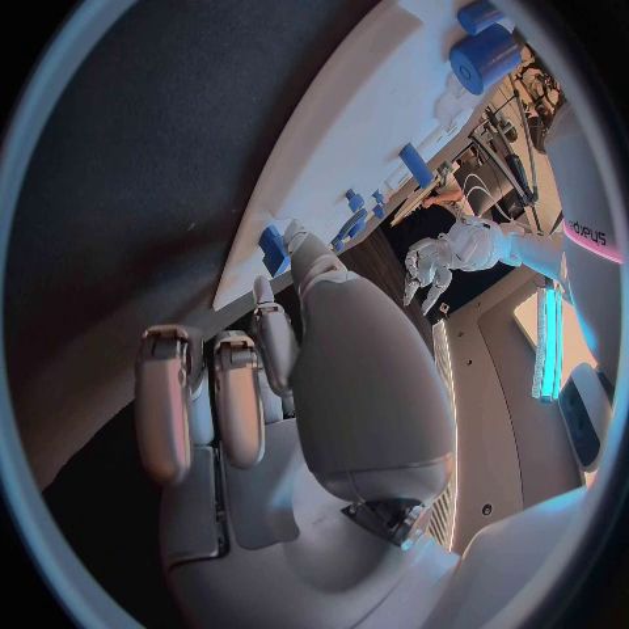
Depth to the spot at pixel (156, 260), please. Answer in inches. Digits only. 2.8
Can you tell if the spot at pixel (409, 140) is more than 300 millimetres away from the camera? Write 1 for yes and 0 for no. 0
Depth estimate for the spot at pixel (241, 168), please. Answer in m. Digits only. 0.071
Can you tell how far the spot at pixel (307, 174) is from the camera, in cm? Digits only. 8.0
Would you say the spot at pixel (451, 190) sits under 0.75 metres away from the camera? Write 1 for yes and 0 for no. 0
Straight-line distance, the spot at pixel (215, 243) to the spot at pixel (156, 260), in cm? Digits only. 3.9
